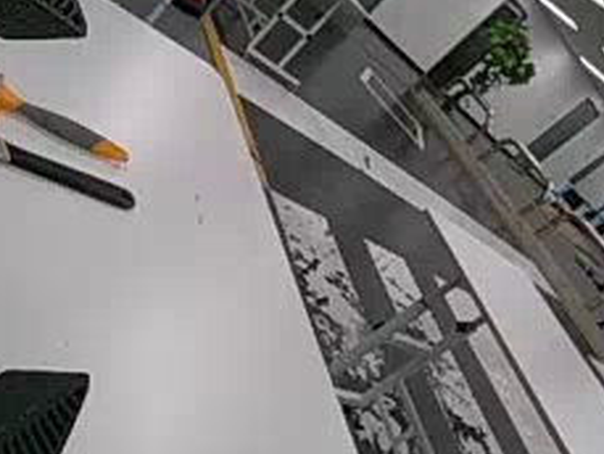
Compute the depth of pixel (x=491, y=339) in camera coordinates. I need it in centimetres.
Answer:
362.3 centimetres
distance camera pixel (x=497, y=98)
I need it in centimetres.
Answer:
751.6 centimetres
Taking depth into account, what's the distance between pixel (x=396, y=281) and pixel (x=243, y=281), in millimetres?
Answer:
2535 millimetres
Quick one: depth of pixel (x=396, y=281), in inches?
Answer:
121.7 inches
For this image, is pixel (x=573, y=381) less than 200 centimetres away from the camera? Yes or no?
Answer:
yes
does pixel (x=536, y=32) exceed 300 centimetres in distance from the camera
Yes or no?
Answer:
yes
